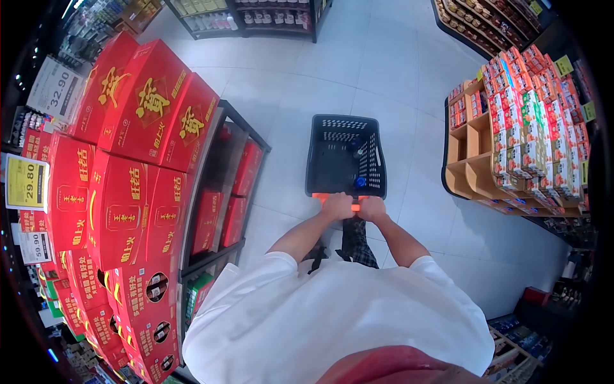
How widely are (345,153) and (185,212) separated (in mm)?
1137

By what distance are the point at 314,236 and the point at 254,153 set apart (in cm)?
89.3

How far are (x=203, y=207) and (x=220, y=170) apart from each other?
23.6cm

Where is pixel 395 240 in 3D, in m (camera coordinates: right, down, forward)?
(0.254, 0.162, 0.477)

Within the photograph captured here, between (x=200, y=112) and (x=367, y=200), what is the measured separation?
67.9cm

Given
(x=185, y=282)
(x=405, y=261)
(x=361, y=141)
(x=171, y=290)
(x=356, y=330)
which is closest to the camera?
(x=356, y=330)

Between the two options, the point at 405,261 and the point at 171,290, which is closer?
the point at 405,261

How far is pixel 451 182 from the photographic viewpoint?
1.29 meters

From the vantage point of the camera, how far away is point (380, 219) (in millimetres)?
590

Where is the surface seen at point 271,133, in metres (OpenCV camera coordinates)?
(-0.249, -0.394, 1.603)

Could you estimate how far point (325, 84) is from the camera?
5.182 feet

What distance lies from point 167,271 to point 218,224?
442mm

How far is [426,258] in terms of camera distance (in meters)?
0.35

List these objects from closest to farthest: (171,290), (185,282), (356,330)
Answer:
(356,330)
(171,290)
(185,282)

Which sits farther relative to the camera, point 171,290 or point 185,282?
point 185,282

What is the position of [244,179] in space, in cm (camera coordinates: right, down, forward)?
(-36.6, -0.9, 124.0)

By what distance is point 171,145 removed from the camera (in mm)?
536

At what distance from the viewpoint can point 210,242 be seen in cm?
99.7

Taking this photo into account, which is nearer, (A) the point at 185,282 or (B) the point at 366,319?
(B) the point at 366,319

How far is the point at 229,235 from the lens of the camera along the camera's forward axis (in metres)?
1.18

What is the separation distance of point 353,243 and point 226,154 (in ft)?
2.65

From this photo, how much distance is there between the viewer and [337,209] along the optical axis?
0.62 m

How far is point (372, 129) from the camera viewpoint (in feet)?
3.50
